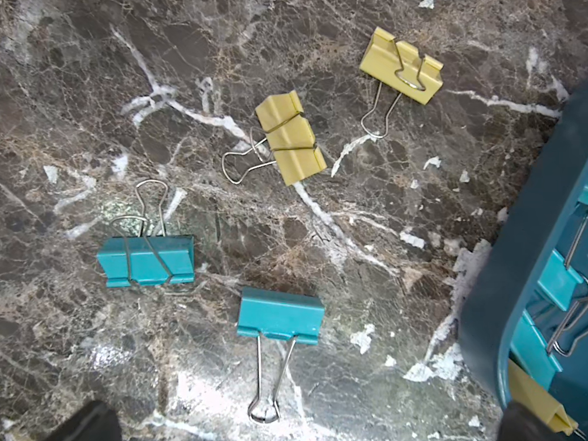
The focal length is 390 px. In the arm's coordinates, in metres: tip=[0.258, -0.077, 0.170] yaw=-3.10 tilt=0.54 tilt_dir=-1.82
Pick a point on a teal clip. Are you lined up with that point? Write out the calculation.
Teal clip: at (279, 315)
Where the gripper would land: (263, 301)
Error right in the image ≈ 0.009 m
Error up in the image ≈ -0.008 m
Image right, in the arm's axes = (cos(yaw), sin(yaw)) = (cos(-3.10), sin(-3.10)) = (-0.999, -0.042)
Image up, in the arm's axes = (-sin(yaw), cos(yaw)) = (0.042, -0.999)
Move = error right × image right + error up × image up = 0.009 × (-0.999, -0.042) + (-0.008) × (0.042, -0.999) = (-0.009, 0.008) m
New position = tip + move = (0.258, -0.077) + (-0.009, 0.008) = (0.249, -0.069) m
Length of the move = √((-0.009)² + 0.008²) = 0.012 m
Lined up (within 0.02 m)? 0.012 < 0.02, so yes
